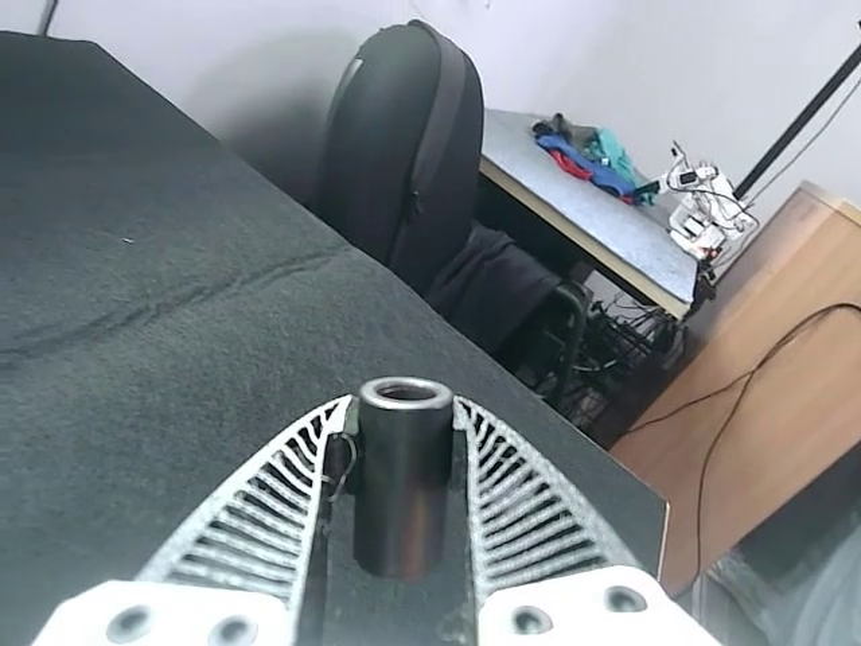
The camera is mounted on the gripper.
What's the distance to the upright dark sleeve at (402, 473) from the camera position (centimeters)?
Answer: Maybe 11.9 cm.
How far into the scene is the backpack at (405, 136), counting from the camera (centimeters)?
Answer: Maybe 60.8 cm.
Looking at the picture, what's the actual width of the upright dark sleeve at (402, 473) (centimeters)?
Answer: Looks like 1.9 cm.
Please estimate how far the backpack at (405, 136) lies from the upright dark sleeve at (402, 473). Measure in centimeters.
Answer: That's roughly 53.2 cm.
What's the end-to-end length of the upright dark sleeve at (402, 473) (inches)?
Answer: Around 1.6 in long.
